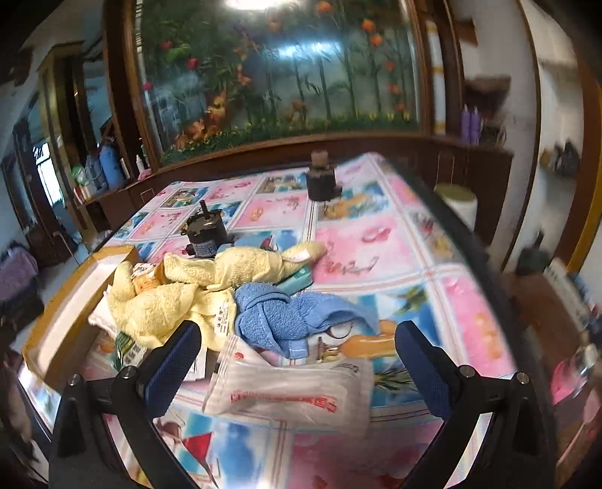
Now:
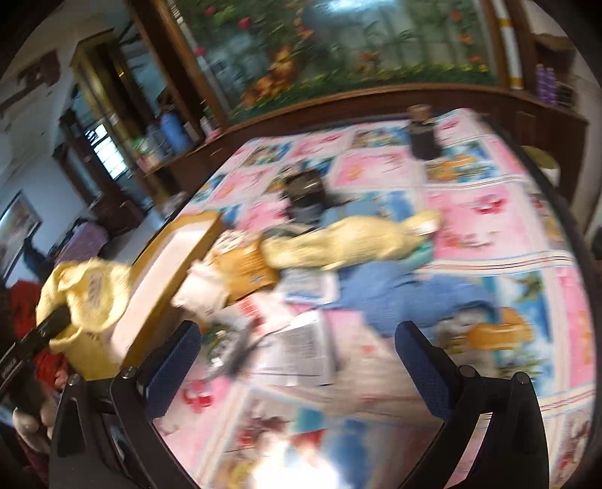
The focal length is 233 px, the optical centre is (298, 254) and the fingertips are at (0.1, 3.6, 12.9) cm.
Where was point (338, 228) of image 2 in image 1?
[220, 257]
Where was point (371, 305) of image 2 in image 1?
[240, 319]
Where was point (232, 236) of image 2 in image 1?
[143, 267]
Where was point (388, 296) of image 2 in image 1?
[251, 310]
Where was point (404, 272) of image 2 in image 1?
[270, 291]
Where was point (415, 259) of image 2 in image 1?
[292, 284]
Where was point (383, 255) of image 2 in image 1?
[256, 277]
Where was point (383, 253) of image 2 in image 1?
[256, 275]
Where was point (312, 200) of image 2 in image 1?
[207, 236]
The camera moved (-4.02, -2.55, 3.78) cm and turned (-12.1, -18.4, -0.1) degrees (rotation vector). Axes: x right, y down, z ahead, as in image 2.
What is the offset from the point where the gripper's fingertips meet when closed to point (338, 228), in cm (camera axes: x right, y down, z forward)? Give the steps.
Same point in image 1: (220, 257)
Lens distortion: too large to triangulate
Depth by eye ≈ 20.6 cm
Right of the camera = (x − centre x) × depth / focal length = (338 − 298) × 20.6 / 233 = 3.5 cm
Down from the camera = (y − centre y) × depth / focal length = (228 − 254) × 20.6 / 233 = -2.3 cm
From the fingertips = (right, down, depth) − fingertips = (3.5, -2.3, 20.6) − (0.1, 3.6, 12.9) = (3.4, -5.9, 7.7) cm
Would closing now pinch that exact spot? no
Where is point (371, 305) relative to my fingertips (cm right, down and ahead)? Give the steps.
Same point in image 1: (240, 319)
Lens distortion: too large to triangulate
Depth by eye ≈ 16.1 cm
Right of the camera ≈ 5.3 cm
Down from the camera ≈ 3.7 cm
From the fingertips = (right, down, depth) − fingertips = (5.3, 3.7, 16.1) − (0.1, 3.6, 12.9) = (5.2, 0.1, 3.2) cm
Would closing now pinch that exact spot? no
